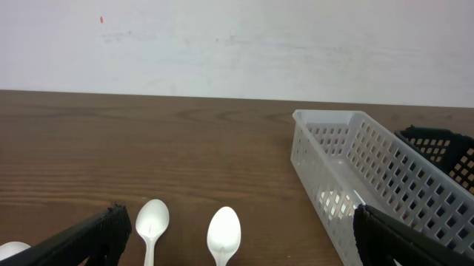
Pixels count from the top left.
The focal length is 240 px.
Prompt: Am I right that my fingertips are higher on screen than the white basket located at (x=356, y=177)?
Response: No.

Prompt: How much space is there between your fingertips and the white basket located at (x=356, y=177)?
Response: The fingertips are 35.9 centimetres from the white basket located at (x=356, y=177).

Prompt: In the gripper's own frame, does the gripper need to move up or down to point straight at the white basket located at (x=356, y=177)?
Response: In the tool frame, the vertical direction toward the white basket located at (x=356, y=177) is down.

